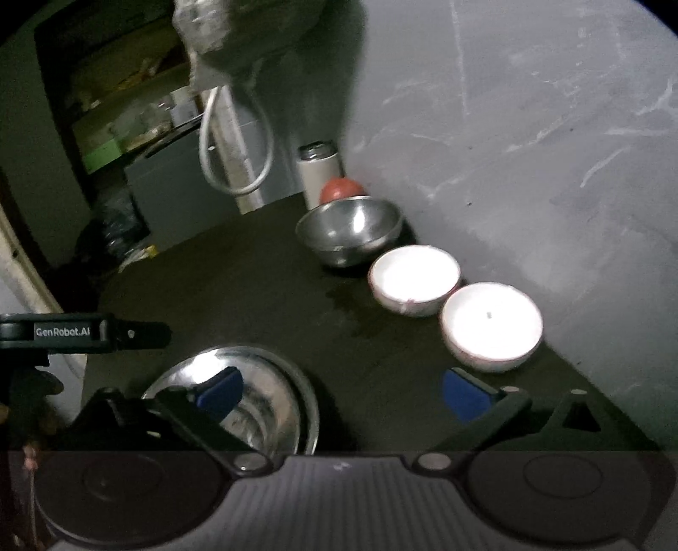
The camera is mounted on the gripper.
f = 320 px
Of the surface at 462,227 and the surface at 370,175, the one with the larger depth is the surface at 370,175.
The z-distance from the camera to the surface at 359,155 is 16.8 inches.
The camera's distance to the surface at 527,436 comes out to 2.3 inches.
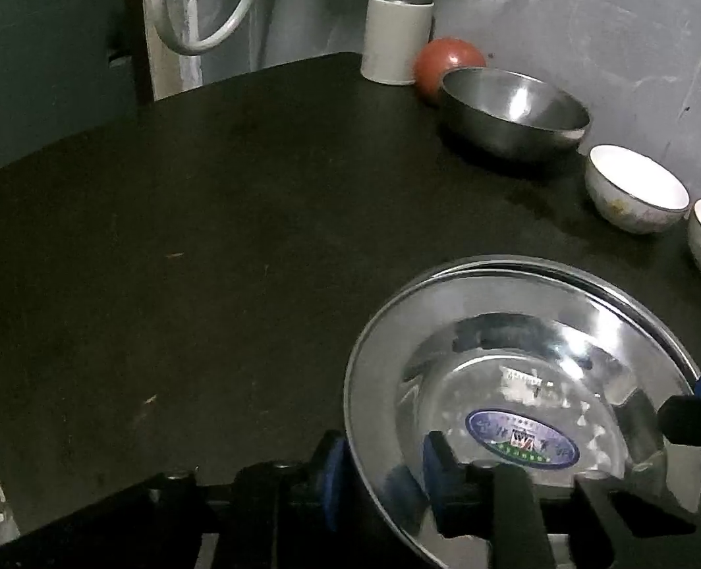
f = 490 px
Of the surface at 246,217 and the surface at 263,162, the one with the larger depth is the surface at 263,162.
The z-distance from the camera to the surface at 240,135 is 15.2 inches.
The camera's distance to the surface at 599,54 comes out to 14.0 inches.
